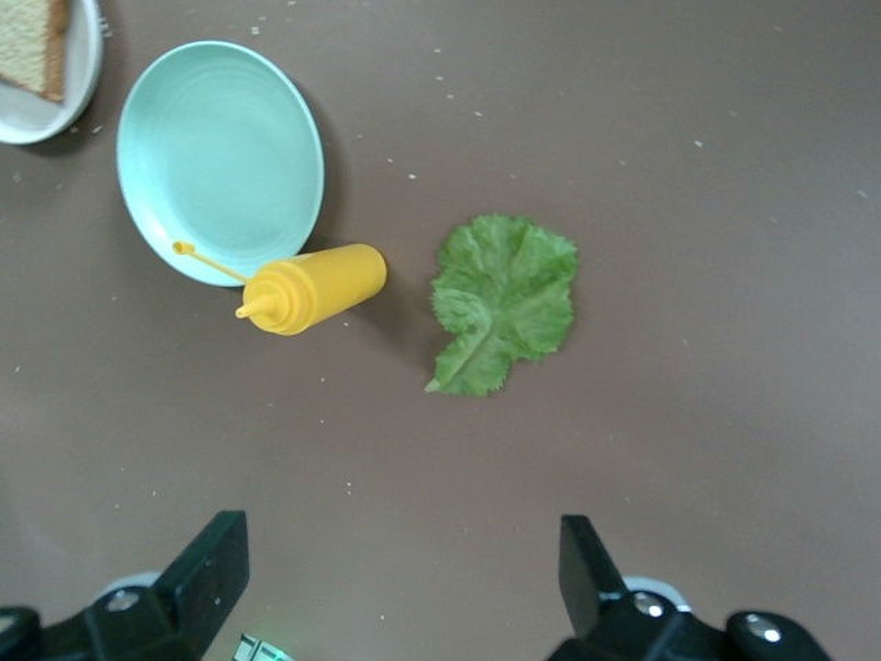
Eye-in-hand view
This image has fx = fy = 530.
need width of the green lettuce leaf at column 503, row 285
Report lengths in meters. About 0.109 m, judging by the image.
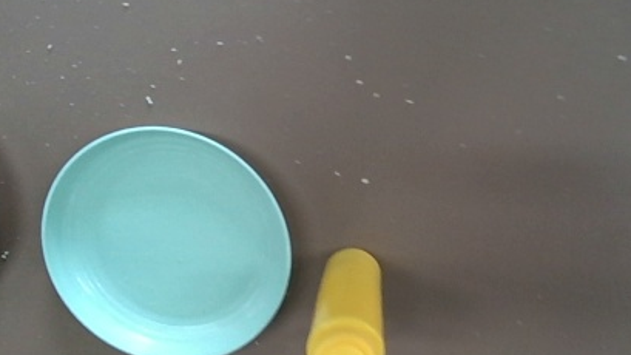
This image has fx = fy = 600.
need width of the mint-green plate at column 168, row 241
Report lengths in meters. About 0.197 m, judging by the image.
